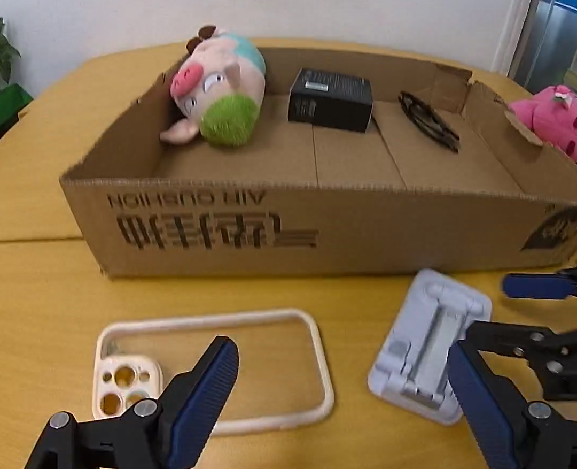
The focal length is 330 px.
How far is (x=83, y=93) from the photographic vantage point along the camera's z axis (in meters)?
0.524

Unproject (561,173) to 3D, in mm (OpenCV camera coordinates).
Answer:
(285, -71, 255)

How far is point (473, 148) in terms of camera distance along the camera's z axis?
1.249ft

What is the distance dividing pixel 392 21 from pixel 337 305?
893mm

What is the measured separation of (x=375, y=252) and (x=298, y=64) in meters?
0.339

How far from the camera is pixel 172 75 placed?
0.329 m

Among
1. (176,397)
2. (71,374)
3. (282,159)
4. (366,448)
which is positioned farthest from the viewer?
(282,159)

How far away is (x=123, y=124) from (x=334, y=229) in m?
0.194

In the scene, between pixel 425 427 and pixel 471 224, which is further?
pixel 471 224

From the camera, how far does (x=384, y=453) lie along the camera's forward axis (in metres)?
0.146

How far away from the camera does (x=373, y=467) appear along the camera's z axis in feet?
0.461

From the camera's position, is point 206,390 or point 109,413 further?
point 109,413

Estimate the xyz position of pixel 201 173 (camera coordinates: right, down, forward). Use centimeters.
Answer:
(-8.5, -5.9, 30.8)

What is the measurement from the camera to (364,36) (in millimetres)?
803

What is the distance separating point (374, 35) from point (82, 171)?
893 mm

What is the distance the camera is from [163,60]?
651 millimetres

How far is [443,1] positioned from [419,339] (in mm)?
977

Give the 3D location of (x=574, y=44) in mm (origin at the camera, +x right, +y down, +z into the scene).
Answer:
(802, -592, 565)

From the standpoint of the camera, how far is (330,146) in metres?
0.352

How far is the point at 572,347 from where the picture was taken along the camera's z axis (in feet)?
0.341

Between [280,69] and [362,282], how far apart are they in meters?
0.346

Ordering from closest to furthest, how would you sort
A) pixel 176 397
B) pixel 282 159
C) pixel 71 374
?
pixel 176 397 < pixel 71 374 < pixel 282 159

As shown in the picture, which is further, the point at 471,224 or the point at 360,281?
the point at 360,281
